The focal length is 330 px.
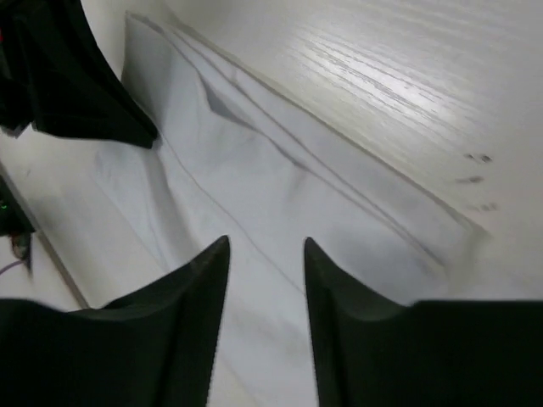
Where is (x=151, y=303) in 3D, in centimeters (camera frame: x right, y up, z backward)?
(-3.0, -2.4, -7.7)

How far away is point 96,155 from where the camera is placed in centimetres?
36.1

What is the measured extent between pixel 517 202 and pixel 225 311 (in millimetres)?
213

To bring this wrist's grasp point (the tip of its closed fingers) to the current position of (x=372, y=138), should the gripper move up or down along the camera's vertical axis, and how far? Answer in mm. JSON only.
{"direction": "up", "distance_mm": 52}

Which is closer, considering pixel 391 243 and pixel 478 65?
pixel 478 65

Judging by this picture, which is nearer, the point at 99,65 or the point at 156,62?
the point at 99,65

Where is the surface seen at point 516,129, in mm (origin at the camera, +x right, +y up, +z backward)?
(99, 30, -137)

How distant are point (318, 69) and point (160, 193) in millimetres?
183

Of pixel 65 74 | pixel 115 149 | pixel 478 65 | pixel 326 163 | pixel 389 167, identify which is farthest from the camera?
pixel 115 149

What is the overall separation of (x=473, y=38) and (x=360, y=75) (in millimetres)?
53

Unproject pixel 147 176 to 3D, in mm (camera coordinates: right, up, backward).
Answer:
(-122, 22, -306)

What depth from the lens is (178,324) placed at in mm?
74

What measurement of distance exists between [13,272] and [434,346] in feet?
2.831

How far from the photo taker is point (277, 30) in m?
0.203

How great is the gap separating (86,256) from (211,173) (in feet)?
0.954

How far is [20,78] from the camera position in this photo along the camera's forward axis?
0.717 feet

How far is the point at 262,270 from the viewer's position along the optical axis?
0.237m

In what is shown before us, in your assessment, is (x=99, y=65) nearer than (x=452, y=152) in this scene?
No

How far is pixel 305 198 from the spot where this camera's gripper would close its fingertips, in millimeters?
65

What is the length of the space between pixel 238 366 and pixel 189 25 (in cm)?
27.3

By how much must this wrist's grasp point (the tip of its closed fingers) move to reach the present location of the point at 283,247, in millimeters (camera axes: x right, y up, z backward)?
(9, -12, -74)

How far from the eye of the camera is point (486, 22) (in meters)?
0.138

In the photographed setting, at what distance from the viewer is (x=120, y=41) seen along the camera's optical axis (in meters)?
0.310

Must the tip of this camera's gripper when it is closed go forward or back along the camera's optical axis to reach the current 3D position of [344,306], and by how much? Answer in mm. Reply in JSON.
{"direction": "back", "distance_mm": 74}

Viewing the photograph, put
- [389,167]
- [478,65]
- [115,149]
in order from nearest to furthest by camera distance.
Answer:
[478,65] < [389,167] < [115,149]

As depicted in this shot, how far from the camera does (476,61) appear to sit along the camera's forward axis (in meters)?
0.142

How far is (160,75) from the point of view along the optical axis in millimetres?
270
